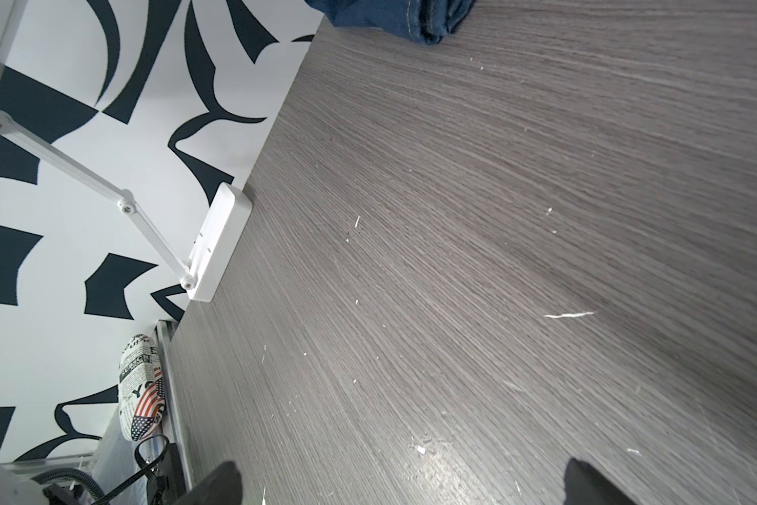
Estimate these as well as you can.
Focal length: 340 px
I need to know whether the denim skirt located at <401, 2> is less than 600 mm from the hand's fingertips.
Yes.
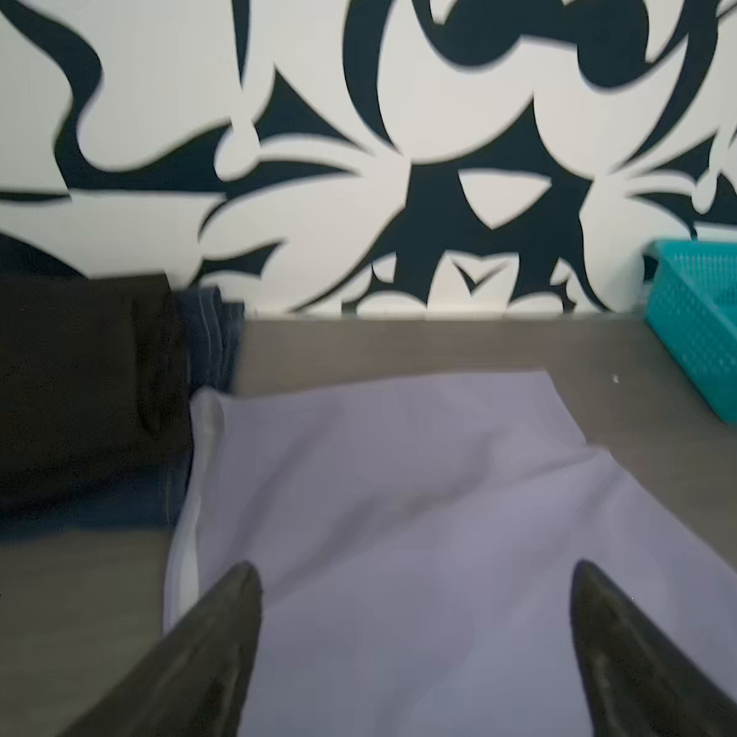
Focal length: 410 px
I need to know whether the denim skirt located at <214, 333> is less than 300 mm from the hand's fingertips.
No.
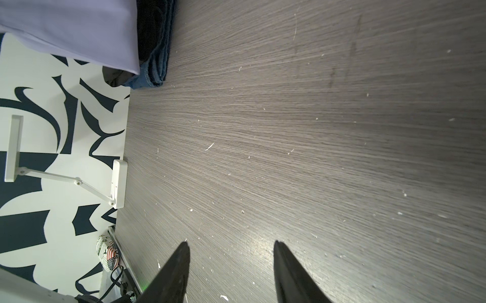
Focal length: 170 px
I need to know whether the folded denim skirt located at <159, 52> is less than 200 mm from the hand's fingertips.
No.
